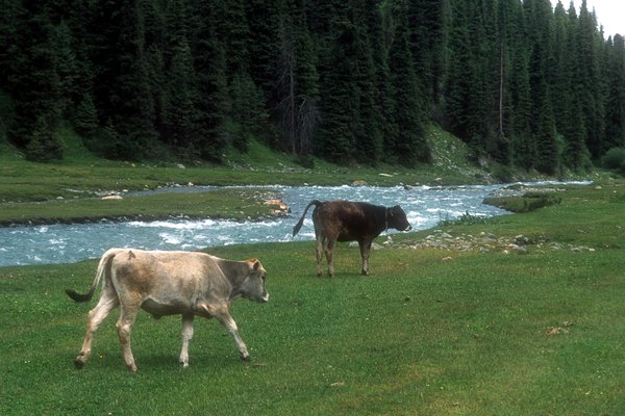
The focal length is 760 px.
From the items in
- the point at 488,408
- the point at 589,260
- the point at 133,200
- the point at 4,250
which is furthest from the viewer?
the point at 133,200

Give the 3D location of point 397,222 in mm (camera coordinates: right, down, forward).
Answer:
(2794, 463, 25062)

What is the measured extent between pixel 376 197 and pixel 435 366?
48.4 m

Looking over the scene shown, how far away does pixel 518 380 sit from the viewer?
36.6ft

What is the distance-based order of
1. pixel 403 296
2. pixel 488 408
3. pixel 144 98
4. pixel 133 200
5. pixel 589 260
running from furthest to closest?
pixel 144 98 > pixel 133 200 > pixel 589 260 > pixel 403 296 > pixel 488 408

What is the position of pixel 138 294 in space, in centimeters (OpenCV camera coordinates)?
(-280, 139, 1221)

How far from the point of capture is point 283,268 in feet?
85.5

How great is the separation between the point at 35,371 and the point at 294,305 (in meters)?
7.59

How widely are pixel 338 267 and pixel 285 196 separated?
107 ft

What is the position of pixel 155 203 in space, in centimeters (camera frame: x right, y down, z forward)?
(-977, -29, 4747)

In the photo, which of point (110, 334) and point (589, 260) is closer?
point (110, 334)

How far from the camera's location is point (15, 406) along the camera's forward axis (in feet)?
34.4

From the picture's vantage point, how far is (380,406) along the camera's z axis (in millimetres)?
10117

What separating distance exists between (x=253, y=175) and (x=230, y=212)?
85.0 ft

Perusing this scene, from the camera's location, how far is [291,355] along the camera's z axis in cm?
1348

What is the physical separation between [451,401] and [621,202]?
42.1 m

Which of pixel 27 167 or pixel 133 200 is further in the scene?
pixel 27 167

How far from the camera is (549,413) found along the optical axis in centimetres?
966

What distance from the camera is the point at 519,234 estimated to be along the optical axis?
33.8 meters

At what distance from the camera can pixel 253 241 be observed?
3694 centimetres

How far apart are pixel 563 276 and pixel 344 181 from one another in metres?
53.5

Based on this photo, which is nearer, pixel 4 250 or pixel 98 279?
pixel 98 279

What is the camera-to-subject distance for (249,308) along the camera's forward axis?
18656mm
